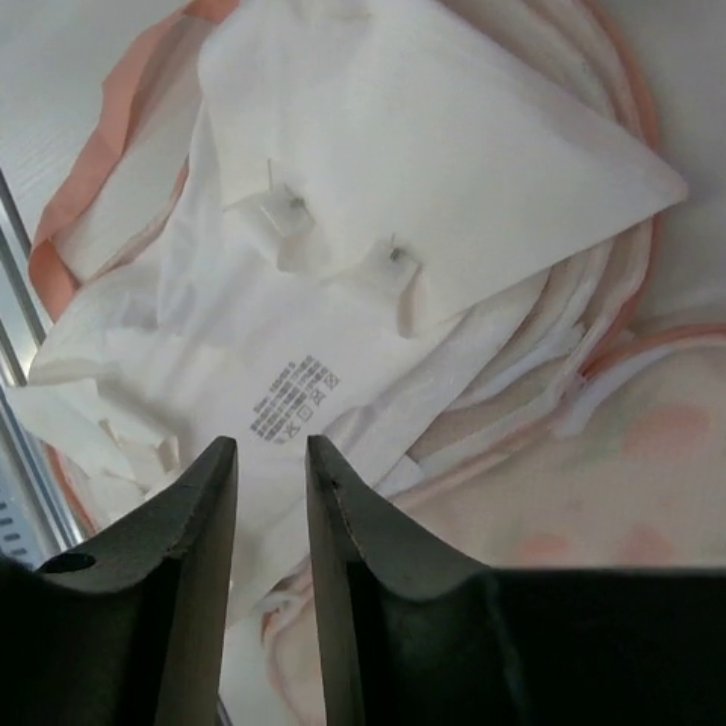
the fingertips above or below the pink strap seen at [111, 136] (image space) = below
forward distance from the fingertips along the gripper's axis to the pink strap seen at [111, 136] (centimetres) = 18.7
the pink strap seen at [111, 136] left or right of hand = left
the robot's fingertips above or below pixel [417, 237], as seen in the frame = below
